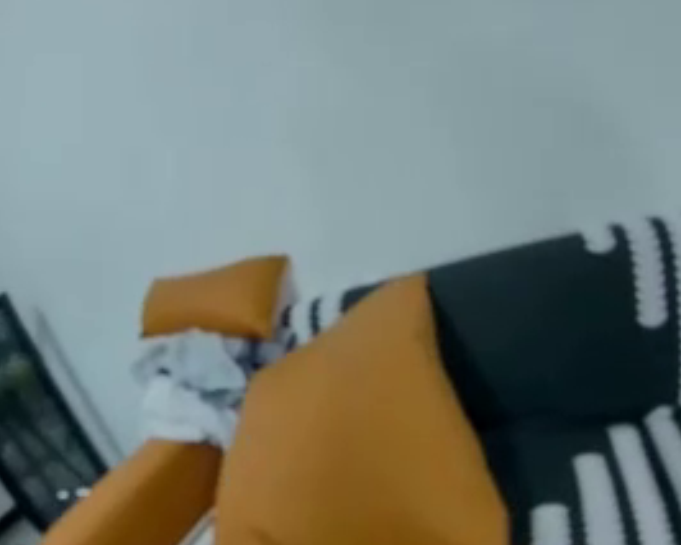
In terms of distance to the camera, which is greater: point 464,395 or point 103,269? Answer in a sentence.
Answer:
Point 103,269 is further away.
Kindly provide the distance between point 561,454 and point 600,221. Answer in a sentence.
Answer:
I'd say 0.371 m.
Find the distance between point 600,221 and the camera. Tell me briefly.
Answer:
Looks like 0.613 m.
